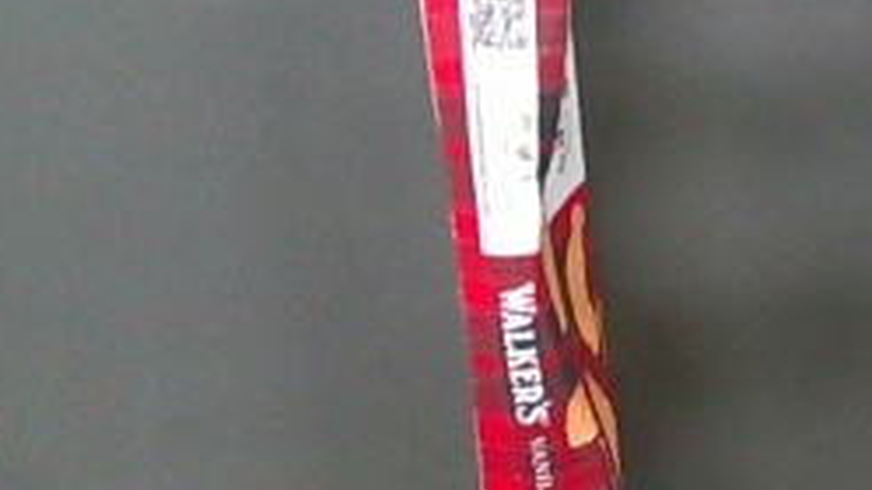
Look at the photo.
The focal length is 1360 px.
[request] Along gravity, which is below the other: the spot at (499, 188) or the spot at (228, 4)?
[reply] the spot at (228, 4)
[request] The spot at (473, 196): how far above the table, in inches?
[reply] about 4.3 inches
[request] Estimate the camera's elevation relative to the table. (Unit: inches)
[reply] about 18.2 inches
